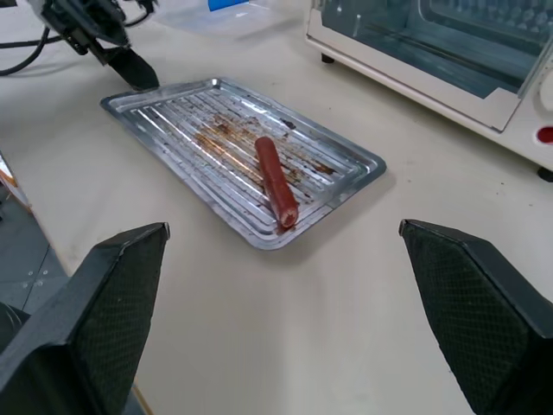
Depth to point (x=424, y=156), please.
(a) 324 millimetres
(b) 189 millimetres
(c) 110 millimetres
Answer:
a
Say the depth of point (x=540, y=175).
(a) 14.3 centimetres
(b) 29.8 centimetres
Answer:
b
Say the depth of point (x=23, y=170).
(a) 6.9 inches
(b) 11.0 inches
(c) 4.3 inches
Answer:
b
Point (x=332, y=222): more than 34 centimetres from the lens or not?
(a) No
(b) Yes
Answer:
a
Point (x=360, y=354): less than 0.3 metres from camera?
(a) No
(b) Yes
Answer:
b
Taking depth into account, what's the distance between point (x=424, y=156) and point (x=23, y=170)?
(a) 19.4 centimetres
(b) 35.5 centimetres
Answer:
b
